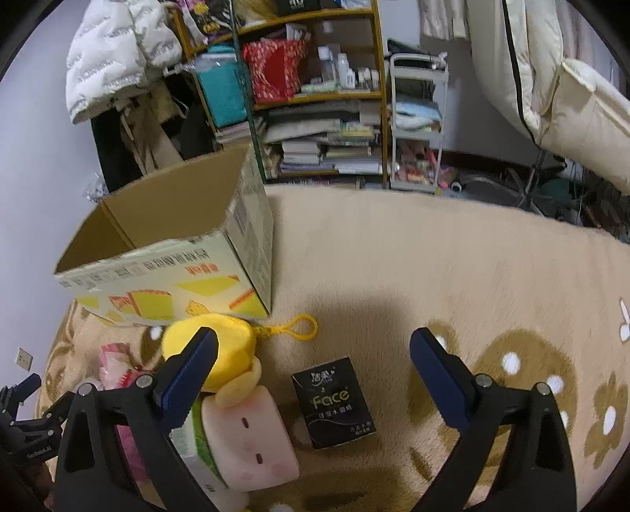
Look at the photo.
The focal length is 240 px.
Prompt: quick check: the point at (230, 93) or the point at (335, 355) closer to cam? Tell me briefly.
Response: Going with the point at (335, 355).

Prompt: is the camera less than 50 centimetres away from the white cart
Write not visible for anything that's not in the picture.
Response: No.

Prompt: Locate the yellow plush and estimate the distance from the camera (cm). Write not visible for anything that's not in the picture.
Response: (235, 349), 16 centimetres

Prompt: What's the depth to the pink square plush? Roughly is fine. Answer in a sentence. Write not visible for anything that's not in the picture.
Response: Its depth is about 12 centimetres.

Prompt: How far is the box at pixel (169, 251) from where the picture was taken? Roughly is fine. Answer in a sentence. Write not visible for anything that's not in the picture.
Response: It's about 15 centimetres away.

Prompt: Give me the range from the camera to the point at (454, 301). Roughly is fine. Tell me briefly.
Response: Depth: 21 centimetres.

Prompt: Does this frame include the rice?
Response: No.

